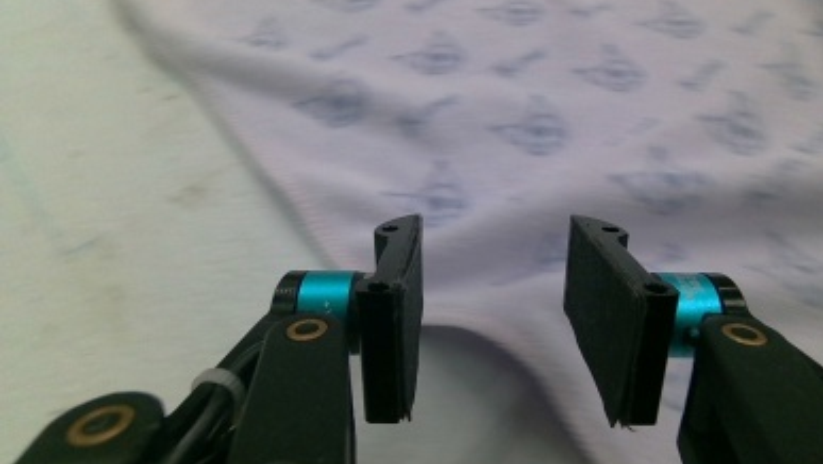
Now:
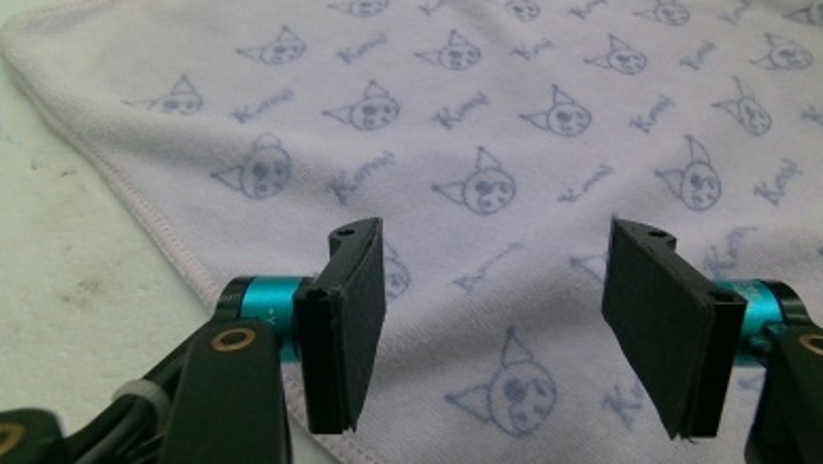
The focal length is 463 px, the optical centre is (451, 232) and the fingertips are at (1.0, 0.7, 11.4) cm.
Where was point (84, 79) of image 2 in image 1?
[182, 16]
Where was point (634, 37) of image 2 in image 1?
[690, 3]
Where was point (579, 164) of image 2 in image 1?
[625, 116]
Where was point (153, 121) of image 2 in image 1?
[244, 55]
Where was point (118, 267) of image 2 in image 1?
[217, 176]
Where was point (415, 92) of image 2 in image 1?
[477, 44]
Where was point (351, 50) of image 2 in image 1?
[420, 2]
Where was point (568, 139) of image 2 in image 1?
[617, 93]
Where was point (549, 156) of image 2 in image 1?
[598, 107]
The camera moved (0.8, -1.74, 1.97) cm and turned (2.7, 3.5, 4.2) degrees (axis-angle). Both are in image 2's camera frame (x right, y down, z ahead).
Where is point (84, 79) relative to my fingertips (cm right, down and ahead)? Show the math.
In image 1: (182, 16)
Lens distortion: small
Without the rotation = (182, 16) rotated by (-2.7, -3.5, -4.2) degrees = (134, 56)
Disparity in x = 134 - 84 = 50 px
Pixels from centre = 134 - 451 = -317 px
Depth = (focal length × move right - pixels from centre × move ahead) / disparity = (463 × 0.8 - (-317) × 1.97) / 50 = (370.4 - (-624.49)) / 50 = 994.89 / 50 = 19.9 cm
Right of the camera ≈ -16.0 cm
Down from the camera ≈ -6.6 cm
From the fingertips = (right, down, depth) - fingertips = (-16.0, -6.6, 19.9) - (1.0, 0.7, 11.4) = (-17.0, -7.3, 8.5) cm
If I closed now, would that point be between the fingertips? no
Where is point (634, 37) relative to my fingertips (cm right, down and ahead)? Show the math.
In image 1: (690, 3)
Lens distortion: small
Without the rotation = (690, 3) rotated by (-2.7, -3.5, -4.2) degrees = (635, 20)
Disparity in y = 20 - 37 = -17 px
Pixels from centre = 20 - 232 = -212 px
Depth = (focal length × move down - pixels from centre × move ahead) / disparity = (463 × (-1.74) - (-212) × 1.97) / (-17) = (-805.62 - (-417.64)) / (-17) = -387.98 / (-17) = 22.8 cm
Right of the camera = (x - centre x) × depth / focal length = (634 - 451) × 22.8 / 463 = 9.0 cm
Down from the camera = (y - centre y) × depth / focal length = (37 - 232) × 22.8 / 463 = -9.6 cm
From the fingertips = (right, down, depth) - fingertips = (9.0, -9.6, 22.8) - (1.0, 0.7, 11.4) = (8.0, -10.3, 11.4) cm
If I closed now, would that point be between the fingertips? no
